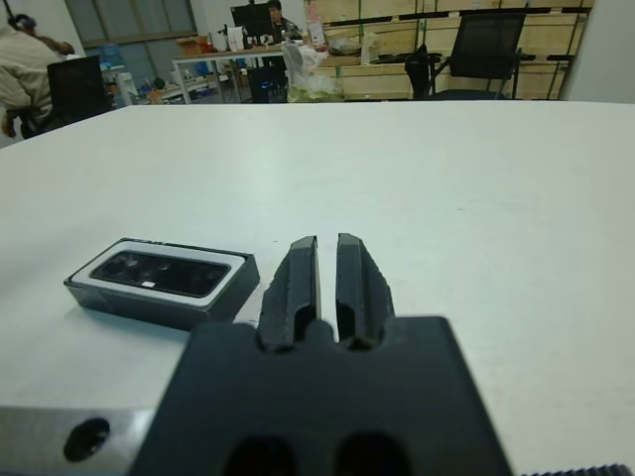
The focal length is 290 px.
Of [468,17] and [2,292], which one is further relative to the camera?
[468,17]

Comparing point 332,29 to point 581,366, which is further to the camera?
point 332,29

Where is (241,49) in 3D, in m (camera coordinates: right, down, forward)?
(-0.925, -2.204, 3.139)

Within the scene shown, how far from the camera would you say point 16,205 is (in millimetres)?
333

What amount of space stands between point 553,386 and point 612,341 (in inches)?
1.73

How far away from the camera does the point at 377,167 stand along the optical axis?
1.082ft

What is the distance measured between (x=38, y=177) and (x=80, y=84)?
5.894ft

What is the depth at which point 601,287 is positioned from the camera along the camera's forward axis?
0.162 m

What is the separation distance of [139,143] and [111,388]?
0.497 m

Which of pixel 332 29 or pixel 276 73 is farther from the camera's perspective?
pixel 276 73

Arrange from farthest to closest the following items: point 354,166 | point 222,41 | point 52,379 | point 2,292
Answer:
point 222,41 > point 354,166 > point 2,292 > point 52,379

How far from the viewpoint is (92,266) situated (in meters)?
0.185

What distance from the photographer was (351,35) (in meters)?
2.469

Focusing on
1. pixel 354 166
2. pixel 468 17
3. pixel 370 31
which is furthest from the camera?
pixel 370 31

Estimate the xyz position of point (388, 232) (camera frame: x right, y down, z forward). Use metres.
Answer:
(0.046, -0.017, 0.224)

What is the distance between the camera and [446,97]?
186.9 cm

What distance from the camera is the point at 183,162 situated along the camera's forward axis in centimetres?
40.3

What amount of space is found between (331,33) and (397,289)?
304.8 cm

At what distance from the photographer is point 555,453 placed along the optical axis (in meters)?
0.103

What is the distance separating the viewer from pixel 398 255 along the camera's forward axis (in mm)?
201

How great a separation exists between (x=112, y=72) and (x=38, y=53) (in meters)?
1.818

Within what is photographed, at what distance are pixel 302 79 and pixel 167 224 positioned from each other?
245.1 centimetres

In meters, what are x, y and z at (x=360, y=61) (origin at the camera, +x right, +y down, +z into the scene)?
(0.270, -1.591, 2.424)
